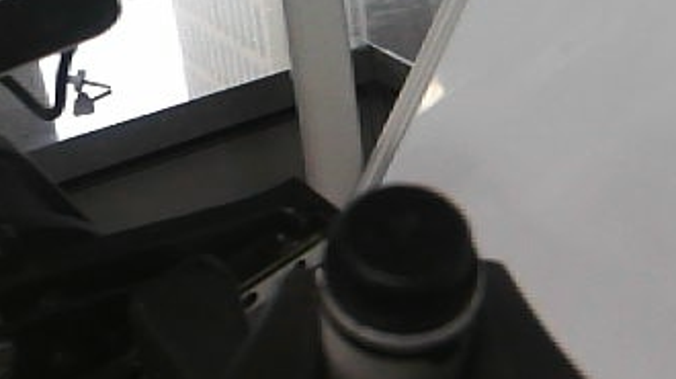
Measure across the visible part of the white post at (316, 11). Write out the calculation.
Actual size ≈ 3.5 cm
Opposite edges: (286, 16), (343, 8)
Apparent size = √((343 - 286)² + (16 - 8)²) = 58 px
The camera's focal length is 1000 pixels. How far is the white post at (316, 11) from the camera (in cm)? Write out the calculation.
Distance = focal length × actual size / apparent size = 1000 × 3.5 / 58 = 60.3 cm
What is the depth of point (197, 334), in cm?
19.9
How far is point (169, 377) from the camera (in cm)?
19.8
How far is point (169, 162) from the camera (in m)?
0.962
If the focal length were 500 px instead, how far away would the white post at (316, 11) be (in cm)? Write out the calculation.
Distance = focal length × actual size / apparent size = 500 × 3.5 / 58 = 30.2 cm
